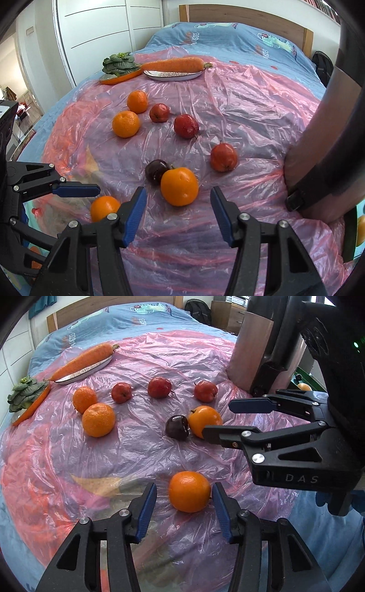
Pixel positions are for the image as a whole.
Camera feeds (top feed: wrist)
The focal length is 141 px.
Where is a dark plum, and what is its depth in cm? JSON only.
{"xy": [156, 171], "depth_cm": 15.4}
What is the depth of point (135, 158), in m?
0.179
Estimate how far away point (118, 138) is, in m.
0.208
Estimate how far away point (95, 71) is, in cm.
82.8
